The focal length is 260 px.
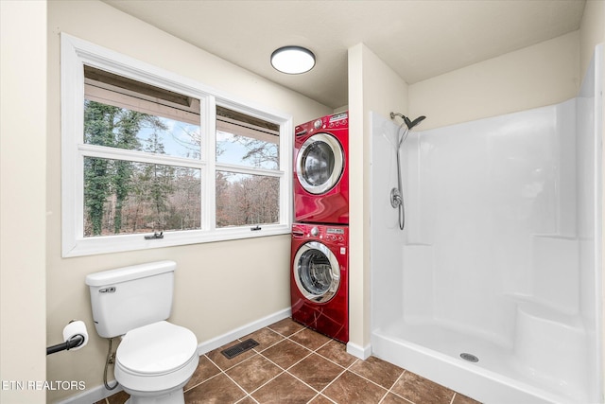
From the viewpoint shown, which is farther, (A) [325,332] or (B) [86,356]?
(A) [325,332]

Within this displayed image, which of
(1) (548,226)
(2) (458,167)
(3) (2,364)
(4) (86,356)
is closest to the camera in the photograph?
(3) (2,364)

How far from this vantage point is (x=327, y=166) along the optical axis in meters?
2.39

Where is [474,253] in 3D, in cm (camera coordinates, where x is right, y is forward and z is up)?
(154, 229, -46)

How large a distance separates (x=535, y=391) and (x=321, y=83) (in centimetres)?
280

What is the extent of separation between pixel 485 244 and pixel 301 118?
2.19 m

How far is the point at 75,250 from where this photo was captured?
4.90 ft

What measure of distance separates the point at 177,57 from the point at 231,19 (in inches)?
20.7

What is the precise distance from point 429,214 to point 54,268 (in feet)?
9.48

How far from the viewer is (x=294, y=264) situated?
2574 mm

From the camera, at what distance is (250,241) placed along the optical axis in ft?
7.94

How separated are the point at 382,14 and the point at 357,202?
1.31 meters

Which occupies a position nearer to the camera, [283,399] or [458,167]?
[283,399]

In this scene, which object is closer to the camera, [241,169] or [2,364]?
[2,364]

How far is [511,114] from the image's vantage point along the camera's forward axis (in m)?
2.11

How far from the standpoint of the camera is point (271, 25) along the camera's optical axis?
5.99 feet

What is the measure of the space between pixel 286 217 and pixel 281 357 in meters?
1.30

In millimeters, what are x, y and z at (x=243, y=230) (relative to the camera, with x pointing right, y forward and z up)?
(-548, 2365, -263)

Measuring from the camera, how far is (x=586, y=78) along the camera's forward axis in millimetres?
1501

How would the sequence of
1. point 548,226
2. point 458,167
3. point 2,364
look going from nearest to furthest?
point 2,364 → point 548,226 → point 458,167

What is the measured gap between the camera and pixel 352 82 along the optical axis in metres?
2.09

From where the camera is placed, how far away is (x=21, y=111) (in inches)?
34.6

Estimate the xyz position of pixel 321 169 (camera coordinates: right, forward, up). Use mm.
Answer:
(186, 2447, 308)
